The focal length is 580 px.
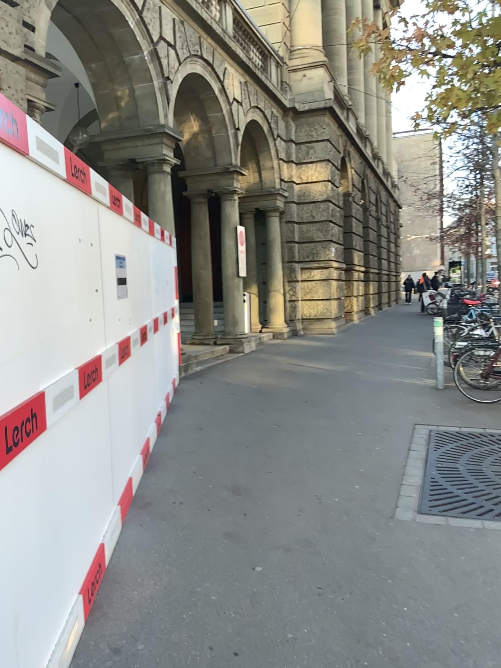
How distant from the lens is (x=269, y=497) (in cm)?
399

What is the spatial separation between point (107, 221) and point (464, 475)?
3156mm

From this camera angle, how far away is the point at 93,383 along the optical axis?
296 centimetres

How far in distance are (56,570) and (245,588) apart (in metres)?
1.01

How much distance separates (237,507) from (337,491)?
74 centimetres

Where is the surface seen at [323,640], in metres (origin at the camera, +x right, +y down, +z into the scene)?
(0.31, 1.29, 2.45)

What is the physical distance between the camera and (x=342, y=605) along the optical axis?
2708mm

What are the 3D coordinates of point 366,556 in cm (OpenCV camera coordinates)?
(63, 121, 317)

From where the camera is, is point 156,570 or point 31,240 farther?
point 156,570

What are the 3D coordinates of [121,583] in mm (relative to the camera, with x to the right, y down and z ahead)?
(-648, 1247, 2906)

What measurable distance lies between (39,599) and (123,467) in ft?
6.43

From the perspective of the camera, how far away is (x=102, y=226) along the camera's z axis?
3308 millimetres

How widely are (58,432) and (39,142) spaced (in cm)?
110

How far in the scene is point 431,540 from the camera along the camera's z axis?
334 centimetres

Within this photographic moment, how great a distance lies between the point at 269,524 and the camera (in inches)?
141

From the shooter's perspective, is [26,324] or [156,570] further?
[156,570]

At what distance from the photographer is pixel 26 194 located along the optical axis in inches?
77.3

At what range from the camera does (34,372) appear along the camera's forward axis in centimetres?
202

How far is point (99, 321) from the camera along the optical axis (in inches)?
124

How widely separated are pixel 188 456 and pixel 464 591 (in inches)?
102
